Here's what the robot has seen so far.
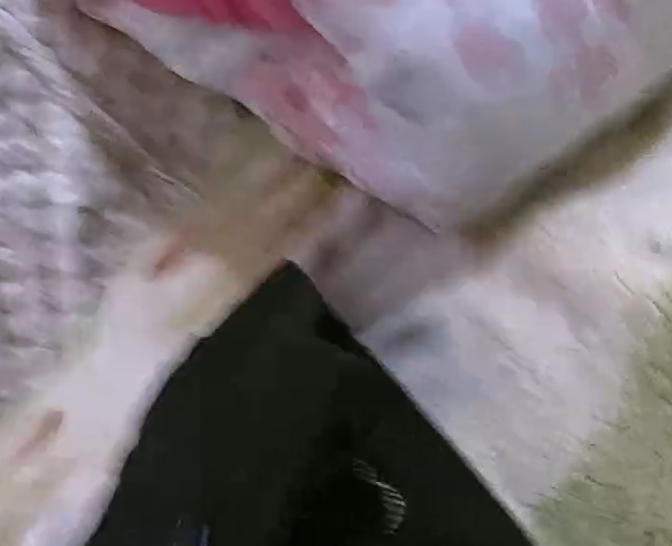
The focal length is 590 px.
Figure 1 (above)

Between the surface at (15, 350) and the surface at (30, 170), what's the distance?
7 inches

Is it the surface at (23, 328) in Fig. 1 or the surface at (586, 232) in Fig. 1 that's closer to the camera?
the surface at (586, 232) in Fig. 1

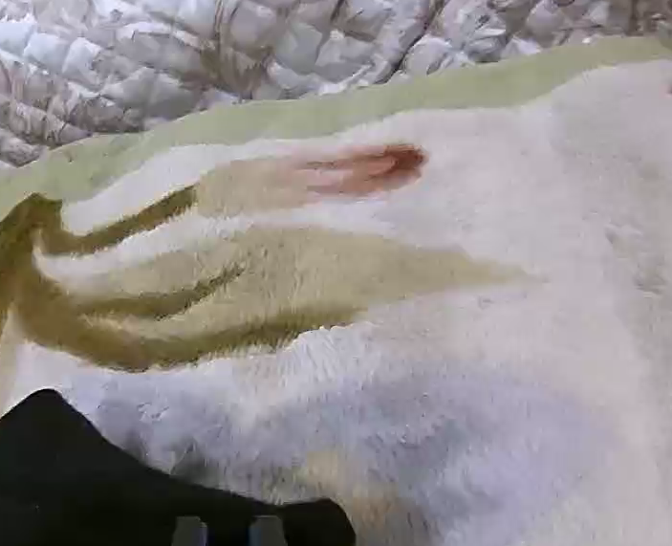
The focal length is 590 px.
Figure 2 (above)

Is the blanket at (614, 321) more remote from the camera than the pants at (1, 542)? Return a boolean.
true

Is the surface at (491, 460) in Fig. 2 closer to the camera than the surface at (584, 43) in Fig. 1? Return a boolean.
true

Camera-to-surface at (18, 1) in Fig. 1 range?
17 inches

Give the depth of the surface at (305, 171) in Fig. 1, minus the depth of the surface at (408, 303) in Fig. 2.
9 inches

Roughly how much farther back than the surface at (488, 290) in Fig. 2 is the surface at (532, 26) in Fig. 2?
6 inches

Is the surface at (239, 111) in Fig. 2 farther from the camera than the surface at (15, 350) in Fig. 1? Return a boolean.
false

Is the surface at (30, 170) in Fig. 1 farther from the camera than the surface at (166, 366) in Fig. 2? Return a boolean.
true

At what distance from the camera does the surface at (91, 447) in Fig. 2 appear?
6 inches

